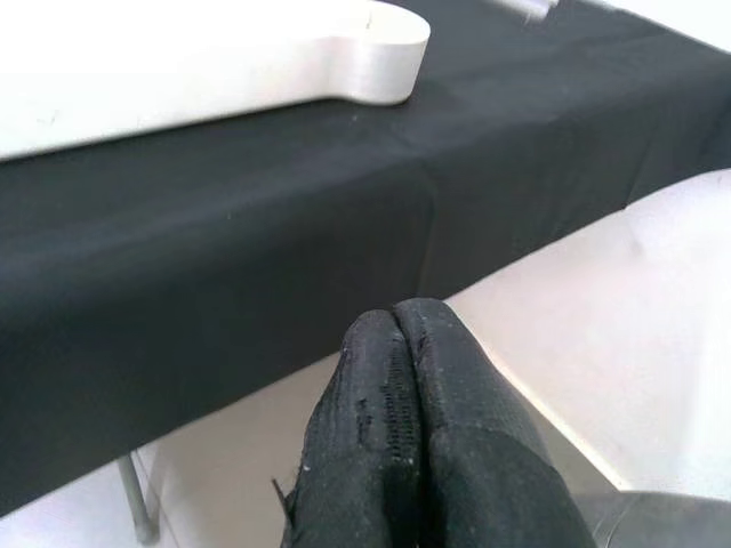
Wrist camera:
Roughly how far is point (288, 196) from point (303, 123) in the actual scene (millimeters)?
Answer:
53 mm
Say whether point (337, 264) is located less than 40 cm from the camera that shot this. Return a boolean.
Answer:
True
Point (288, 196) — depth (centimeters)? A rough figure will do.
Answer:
18 cm
